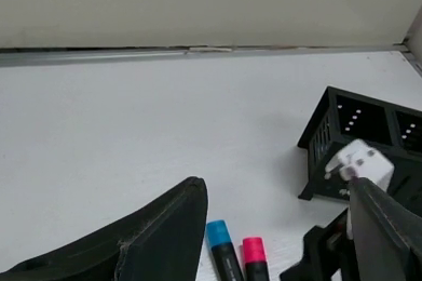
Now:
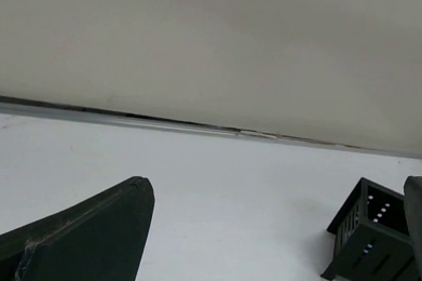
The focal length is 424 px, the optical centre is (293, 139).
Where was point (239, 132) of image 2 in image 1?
[187, 50]
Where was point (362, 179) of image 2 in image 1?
[328, 89]
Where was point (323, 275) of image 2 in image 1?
[300, 196]
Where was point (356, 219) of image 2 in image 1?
[328, 133]
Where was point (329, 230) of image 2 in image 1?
[300, 145]
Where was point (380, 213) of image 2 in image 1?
[351, 121]
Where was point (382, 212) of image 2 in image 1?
[354, 119]
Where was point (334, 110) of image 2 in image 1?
[290, 10]
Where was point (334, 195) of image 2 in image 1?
[301, 105]
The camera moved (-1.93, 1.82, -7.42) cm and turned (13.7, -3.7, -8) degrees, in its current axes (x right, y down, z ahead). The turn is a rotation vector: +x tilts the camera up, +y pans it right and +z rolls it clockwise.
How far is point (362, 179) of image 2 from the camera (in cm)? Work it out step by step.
In image 1: (328, 89)
Lens distortion: small
Without the rotation = (328, 89) rotated by (-13.7, 3.7, 8) degrees = (355, 198)
Parallax in y = 198 - 179 = 19 px
Pixels from centre = 198 - 139 = 59 px
Depth = (focal length * move down - pixels from centre * move ahead) / parallax = (424 * 1.82 - 59 * (-7.42)) / 19 = (771.68 - (-437.78)) / 19 = 1209.46 / 19 = 63.7 cm
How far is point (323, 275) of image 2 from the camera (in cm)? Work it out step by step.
In image 1: (300, 196)
Lens distortion: small
Without the rotation = (300, 196) rotated by (-13.7, 3.7, 8) degrees = (313, 307)
Parallax in y = 307 - 275 = 32 px
Pixels from centre = 307 - 139 = 168 px
Depth = (focal length * move down - pixels from centre * move ahead) / parallax = (424 * 1.82 - 168 * (-7.42)) / 32 = (771.68 - (-1246.56)) / 32 = 2018.24 / 32 = 63.1 cm
